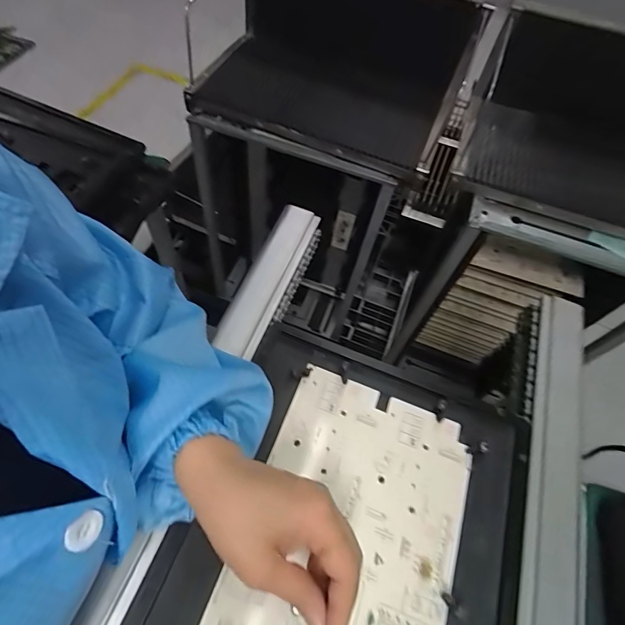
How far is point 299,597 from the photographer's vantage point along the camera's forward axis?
0.852ft

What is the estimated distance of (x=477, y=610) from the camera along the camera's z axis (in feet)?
1.085

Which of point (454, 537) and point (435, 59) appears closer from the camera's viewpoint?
point (454, 537)

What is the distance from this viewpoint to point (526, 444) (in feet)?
1.266

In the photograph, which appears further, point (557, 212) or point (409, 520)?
point (557, 212)

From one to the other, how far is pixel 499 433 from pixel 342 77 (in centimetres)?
58.7

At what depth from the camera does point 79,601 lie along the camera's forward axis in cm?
22.3

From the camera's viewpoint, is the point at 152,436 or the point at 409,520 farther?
the point at 409,520

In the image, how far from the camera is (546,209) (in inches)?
23.47

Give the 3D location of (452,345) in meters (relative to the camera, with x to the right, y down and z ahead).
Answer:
(0.340, 0.079, 1.013)

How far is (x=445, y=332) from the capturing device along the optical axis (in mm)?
980

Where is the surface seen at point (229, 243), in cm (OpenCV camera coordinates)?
(-23.6, -19.7, 113.4)

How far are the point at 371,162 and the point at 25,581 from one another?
0.580m

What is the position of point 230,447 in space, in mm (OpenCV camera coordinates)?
(-61, 99, 299)

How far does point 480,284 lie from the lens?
0.789m

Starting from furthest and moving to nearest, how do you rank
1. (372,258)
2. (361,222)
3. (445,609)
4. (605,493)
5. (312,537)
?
(372,258)
(361,222)
(605,493)
(445,609)
(312,537)

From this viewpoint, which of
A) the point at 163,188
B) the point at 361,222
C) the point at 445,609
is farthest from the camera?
the point at 361,222

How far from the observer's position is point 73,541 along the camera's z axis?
211mm

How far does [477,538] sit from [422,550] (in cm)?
5.1

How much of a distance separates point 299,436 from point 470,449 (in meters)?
0.159

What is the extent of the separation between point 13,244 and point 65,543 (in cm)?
15.6

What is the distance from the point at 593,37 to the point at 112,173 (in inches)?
27.85

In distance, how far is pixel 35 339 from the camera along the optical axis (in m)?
0.205
